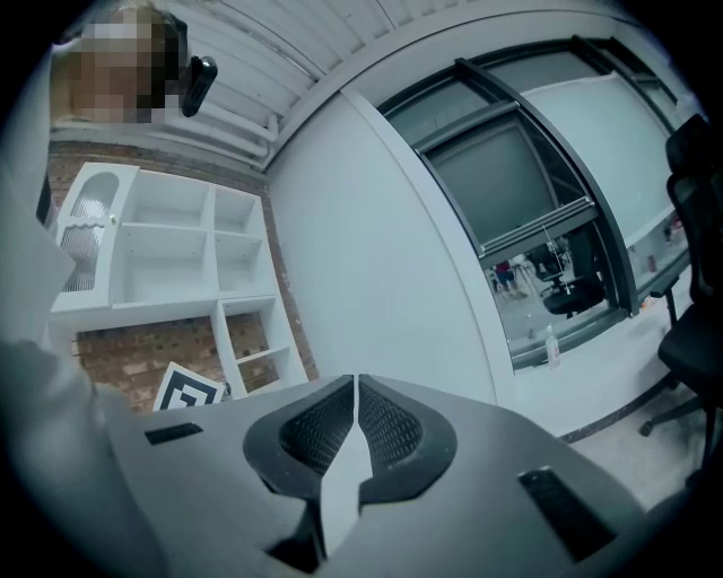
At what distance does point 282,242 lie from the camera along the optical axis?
1.194 m

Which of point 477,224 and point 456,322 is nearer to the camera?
point 456,322

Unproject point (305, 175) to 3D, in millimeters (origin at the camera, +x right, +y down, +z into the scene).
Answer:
(-397, -810, 1053)

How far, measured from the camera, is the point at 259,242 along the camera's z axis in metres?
0.798

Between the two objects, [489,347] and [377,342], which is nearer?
[489,347]

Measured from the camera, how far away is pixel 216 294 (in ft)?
1.777

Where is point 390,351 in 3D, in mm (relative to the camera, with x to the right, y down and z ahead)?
(141, 306, 803)

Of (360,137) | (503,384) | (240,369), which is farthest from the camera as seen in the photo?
(360,137)

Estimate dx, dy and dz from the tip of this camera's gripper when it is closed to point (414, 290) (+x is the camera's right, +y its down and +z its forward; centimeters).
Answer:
(23.8, -4.7, 62.7)

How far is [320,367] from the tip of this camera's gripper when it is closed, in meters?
1.096

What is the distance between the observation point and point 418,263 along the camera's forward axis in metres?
0.717

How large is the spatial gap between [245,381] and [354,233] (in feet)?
3.124

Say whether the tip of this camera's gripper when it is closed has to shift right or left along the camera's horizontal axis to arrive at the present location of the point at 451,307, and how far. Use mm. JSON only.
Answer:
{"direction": "right", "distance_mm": 378}

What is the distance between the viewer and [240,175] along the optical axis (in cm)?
108.6

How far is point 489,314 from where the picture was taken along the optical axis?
1.872 feet

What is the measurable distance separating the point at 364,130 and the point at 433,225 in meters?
0.745

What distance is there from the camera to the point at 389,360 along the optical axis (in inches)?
31.87

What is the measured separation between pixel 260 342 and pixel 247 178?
1.333 metres

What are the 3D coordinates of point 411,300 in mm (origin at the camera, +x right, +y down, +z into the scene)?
(224, 52, 742)

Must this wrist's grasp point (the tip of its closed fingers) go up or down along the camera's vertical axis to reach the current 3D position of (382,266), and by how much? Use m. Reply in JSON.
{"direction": "up", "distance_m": 0.159}

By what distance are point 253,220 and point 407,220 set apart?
83.8cm

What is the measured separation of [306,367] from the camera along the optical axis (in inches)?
40.24

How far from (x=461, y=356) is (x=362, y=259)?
0.646 m

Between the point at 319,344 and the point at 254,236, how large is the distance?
29.03 inches

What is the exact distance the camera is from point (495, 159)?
2.374ft

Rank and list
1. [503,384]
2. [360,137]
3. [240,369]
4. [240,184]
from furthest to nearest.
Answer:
[240,184], [360,137], [240,369], [503,384]

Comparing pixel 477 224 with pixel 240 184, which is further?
pixel 240 184
